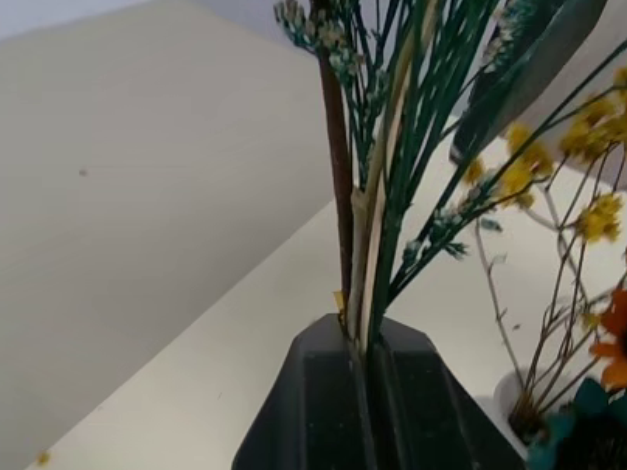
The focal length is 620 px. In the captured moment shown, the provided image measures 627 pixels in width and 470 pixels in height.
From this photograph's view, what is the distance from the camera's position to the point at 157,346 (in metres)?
0.373

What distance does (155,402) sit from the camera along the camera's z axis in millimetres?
339

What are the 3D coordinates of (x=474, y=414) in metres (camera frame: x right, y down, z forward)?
(0.019, 0.021, 0.072)

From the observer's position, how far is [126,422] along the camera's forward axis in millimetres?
324

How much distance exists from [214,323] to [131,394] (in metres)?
0.077

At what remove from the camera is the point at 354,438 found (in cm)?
6.7

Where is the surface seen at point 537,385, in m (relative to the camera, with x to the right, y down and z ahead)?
(0.088, 0.059, 0.238)

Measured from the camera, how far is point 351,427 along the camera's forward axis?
68 mm

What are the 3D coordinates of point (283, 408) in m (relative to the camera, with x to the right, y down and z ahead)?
(-0.004, 0.021, 0.072)

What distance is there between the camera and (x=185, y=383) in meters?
0.353

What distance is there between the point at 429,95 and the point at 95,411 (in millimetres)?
298

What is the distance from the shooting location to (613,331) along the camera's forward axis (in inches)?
6.45

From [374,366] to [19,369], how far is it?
317 millimetres

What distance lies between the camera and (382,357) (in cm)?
7.9

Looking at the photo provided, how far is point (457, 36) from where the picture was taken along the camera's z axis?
86 mm
